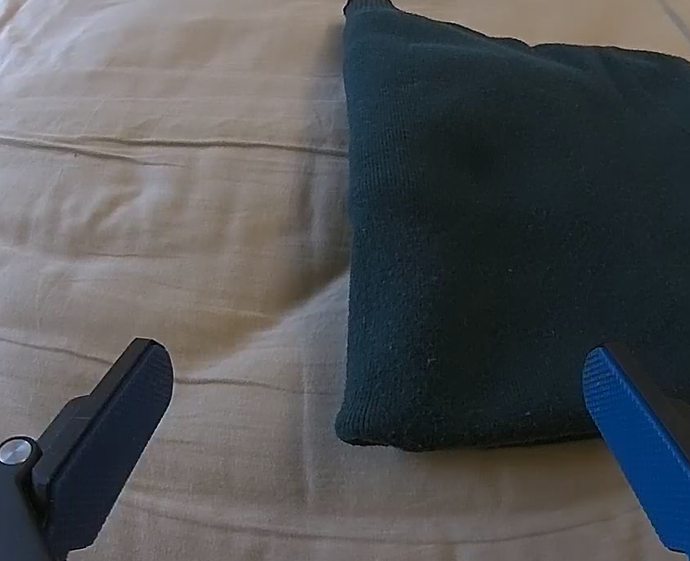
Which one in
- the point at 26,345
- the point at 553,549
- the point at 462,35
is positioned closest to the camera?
the point at 553,549

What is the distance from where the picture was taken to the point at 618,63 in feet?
1.049

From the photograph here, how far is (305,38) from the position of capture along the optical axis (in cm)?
38.9

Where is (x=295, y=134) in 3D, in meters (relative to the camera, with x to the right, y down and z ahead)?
(-0.034, -0.096, 0.324)

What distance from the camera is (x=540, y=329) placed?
0.700ft

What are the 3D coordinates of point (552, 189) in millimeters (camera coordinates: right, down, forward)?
(111, -47, 251)

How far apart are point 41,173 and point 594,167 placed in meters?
0.372

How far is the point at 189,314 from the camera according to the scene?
0.844 feet

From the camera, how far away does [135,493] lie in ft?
0.689

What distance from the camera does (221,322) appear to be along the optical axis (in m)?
0.255

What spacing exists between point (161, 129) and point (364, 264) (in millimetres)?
198

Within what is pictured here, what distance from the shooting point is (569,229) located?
0.238 metres

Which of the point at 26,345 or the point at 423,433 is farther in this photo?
the point at 26,345

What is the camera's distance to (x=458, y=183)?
9.90 inches

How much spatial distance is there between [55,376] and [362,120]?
0.227 meters

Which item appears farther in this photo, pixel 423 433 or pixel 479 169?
pixel 479 169

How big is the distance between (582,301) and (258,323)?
0.159m

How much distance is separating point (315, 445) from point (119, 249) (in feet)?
0.529

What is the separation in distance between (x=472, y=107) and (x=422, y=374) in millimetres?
164

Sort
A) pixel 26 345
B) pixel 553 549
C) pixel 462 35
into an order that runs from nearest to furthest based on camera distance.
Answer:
pixel 553 549
pixel 26 345
pixel 462 35

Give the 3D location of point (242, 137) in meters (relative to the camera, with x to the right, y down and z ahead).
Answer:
(-0.070, -0.094, 0.324)

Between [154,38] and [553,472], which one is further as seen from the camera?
[154,38]

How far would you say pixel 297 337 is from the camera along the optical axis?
24.9cm
